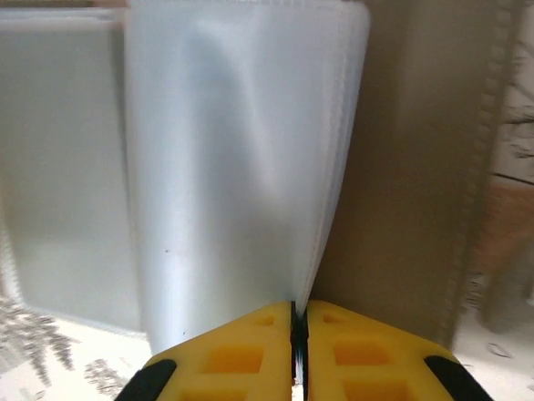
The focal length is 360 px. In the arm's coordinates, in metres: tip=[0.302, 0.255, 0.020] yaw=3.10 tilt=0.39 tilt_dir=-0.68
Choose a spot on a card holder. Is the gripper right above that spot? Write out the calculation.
Card holder: at (419, 146)
Where the gripper would land: (306, 302)
Offset right in the image ≈ 0.028 m
Offset up in the image ≈ 0.045 m
Image right, in the arm's axes = (cos(yaw), sin(yaw)) = (cos(3.10), sin(3.10)) = (-0.999, 0.042)
Image up, in the arm's axes = (-sin(yaw), cos(yaw)) = (-0.042, -0.999)
Move = offset right * image right + offset up * image up = 0.028 * (-0.999, 0.042) + 0.045 * (-0.042, -0.999) = (-0.030, -0.044) m
Target = tip + move = (0.302, 0.255) + (-0.030, -0.044) = (0.272, 0.211) m
Distance to move = sqrt((-0.030)^2 + (-0.044)^2) = 0.053 m
Lined up (within 0.02 m)? 0.053 >= 0.02, so no
